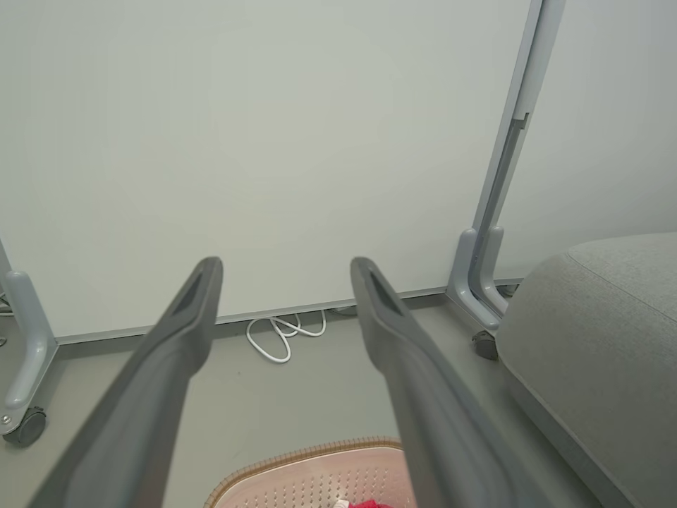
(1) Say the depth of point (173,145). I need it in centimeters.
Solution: It's 55.5 cm away.
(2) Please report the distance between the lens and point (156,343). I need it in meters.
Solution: About 0.074 m from the camera.
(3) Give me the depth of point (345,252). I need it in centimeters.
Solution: Approximately 77.9 cm.
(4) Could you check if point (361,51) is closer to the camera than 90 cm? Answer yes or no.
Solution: Yes
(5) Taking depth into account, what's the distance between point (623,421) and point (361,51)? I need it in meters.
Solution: Approximately 0.654 m.
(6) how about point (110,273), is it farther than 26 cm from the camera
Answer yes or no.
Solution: Yes
